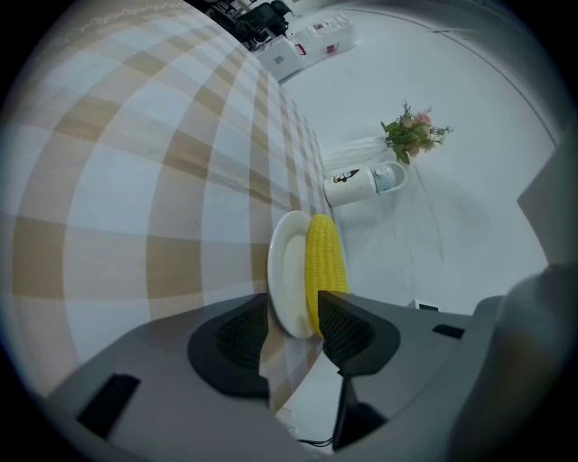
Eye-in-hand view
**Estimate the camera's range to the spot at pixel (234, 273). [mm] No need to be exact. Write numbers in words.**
eighty-nine millimetres

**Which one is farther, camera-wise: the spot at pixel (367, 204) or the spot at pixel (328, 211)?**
the spot at pixel (367, 204)

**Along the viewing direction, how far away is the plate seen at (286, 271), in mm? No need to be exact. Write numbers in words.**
one hundred forty-one millimetres

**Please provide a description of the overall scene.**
The photo is a wide-angle, tilted view past a gripper's dark fingers, showing a yellow ear of corn by a white plate on a checkered tablecloth. Beyond them are a white mug-like container with a dark printed design and an arrangement of flowers with green leaves. A plain white wall fills much of the background, and some white and dark items are visible near the top.

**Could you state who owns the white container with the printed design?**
The owner of the container cannot be determined from the photo.

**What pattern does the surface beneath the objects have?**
The surface is covered with a checkered pattern in tan and white.

